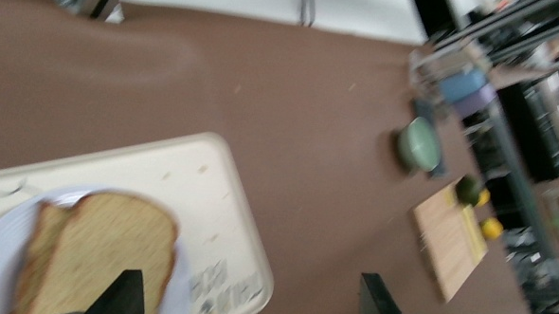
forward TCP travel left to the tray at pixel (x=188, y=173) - 13.9 inches
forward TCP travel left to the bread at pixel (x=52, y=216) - 7.1 inches
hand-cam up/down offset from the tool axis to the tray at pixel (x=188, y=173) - up 0.2 inches
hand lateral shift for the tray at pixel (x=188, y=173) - left 4.5 inches
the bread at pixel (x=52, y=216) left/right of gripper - left
